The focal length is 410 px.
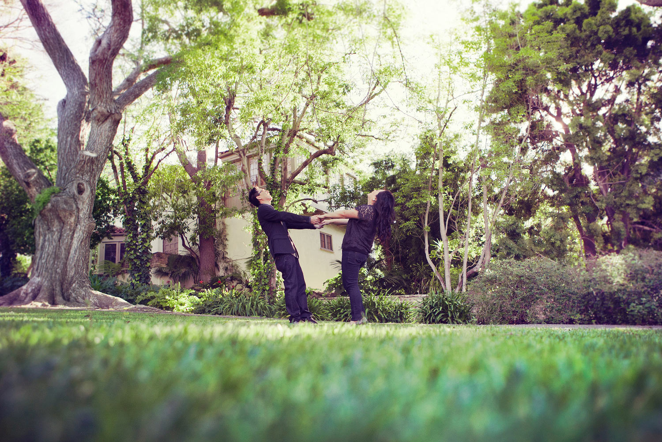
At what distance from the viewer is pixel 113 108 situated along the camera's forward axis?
39.7 ft

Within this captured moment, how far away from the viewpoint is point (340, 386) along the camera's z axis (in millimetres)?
1026

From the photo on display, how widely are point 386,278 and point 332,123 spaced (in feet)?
26.2

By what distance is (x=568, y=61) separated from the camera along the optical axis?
52.6ft

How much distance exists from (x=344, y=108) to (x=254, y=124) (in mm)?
3303

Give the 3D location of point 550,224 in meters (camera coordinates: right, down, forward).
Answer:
(9.08, 0.14, 16.84)

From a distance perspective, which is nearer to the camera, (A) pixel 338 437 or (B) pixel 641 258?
(A) pixel 338 437

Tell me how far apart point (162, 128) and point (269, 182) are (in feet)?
13.9

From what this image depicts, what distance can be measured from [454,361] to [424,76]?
12.1 m

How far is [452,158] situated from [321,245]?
10.6 m

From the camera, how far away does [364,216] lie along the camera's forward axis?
6.16 meters

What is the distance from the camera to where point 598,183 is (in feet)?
51.7

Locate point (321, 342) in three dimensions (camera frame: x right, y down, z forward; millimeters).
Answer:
(-45, 599, 2012)

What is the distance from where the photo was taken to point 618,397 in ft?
3.15

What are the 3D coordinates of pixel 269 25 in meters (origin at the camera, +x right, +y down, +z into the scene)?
(-1.44, -4.61, 9.62)

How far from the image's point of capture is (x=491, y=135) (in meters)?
13.4

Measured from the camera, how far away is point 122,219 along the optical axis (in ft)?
58.8

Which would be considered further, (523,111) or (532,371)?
(523,111)

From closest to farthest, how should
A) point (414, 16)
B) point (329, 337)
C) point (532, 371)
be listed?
1. point (532, 371)
2. point (329, 337)
3. point (414, 16)

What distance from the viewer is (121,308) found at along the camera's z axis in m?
10.5

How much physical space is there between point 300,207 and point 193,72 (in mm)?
6467

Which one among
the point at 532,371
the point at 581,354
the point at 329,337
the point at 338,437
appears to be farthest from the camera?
the point at 329,337

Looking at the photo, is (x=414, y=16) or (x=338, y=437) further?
(x=414, y=16)
